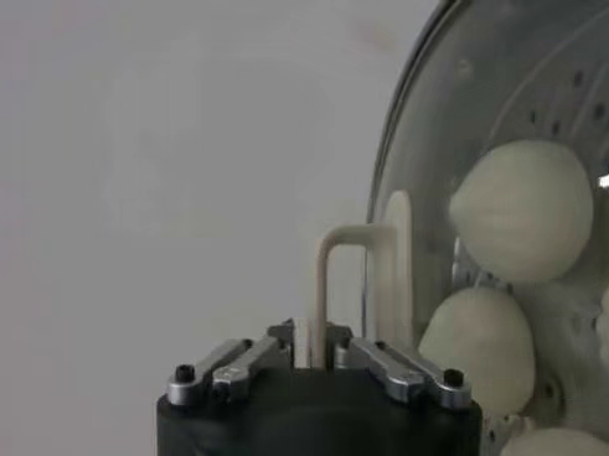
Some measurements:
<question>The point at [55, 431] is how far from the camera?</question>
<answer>16.6 in</answer>
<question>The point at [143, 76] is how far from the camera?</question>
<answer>20.6 in</answer>
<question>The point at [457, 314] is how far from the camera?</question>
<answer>9.1 in</answer>
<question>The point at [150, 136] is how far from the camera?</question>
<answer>19.8 in</answer>
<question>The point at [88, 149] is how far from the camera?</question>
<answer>19.3 in</answer>
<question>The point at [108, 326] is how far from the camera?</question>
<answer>17.7 in</answer>
